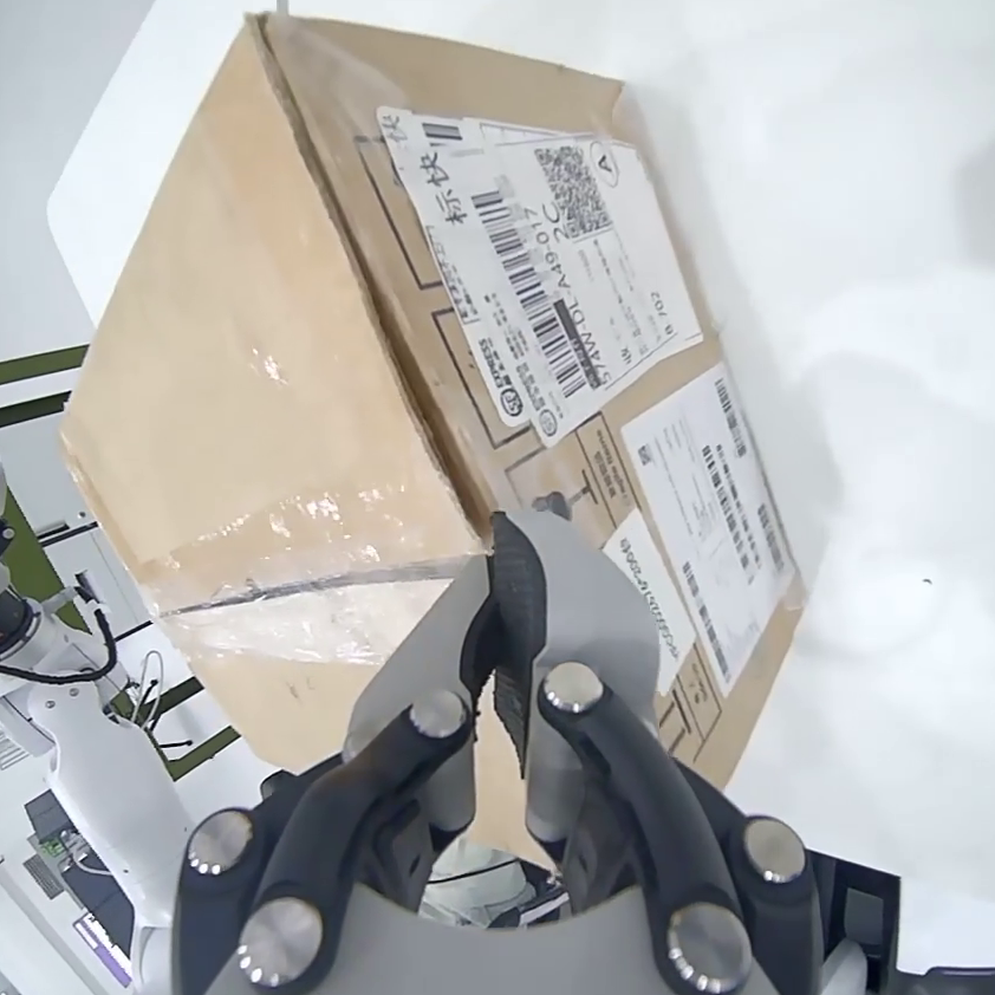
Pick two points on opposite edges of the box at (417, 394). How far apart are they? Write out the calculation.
True size: about 27.8 cm
Opposite edges: (80, 382), (736, 406)
Size in the image = sqrt((736 - 80)^2 + (406 - 382)^2) = 656 px
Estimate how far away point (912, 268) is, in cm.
18.2
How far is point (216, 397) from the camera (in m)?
0.169
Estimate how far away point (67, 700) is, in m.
0.458
